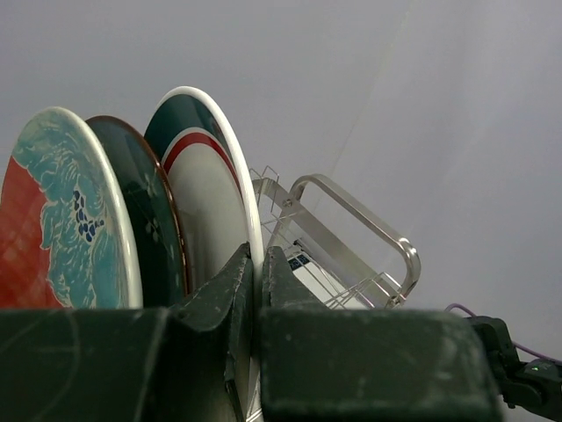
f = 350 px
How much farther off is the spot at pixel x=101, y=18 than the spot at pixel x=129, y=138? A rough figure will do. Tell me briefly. Roughly 0.16m.
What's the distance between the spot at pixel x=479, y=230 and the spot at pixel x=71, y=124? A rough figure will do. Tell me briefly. Best guess: 0.75m.
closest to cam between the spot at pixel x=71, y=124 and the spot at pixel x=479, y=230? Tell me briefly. The spot at pixel x=71, y=124 is closest.
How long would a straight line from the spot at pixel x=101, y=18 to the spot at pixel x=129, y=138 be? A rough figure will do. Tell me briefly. About 0.24m, straight-line.
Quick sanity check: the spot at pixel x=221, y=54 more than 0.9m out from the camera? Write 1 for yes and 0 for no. 0
